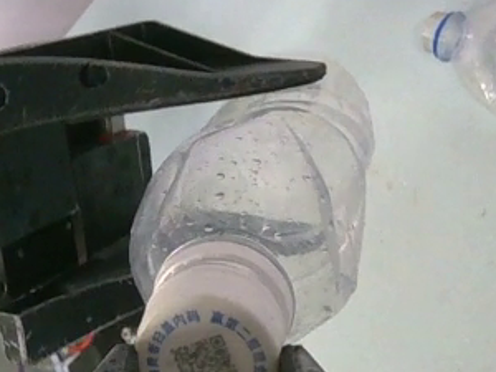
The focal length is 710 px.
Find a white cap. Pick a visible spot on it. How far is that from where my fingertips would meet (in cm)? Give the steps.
Where the fingertips would meet: at (210, 359), depth ≈ 14.9 cm
White cap: at (220, 310), depth ≈ 13.3 cm
Ahead = object depth − fingertip depth = 13.3 − 14.9 = -1.6 cm
Right of the fingertips ≈ 0.2 cm
Down from the fingertips ≈ -1.1 cm
Straight-line distance = √(ahead² + right² + down²) = √((-1.6)² + 0.2² + (-1.1)²) = 2.0 cm
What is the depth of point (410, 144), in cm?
48.1
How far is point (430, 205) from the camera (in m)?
0.46
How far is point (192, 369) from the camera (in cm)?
13.8
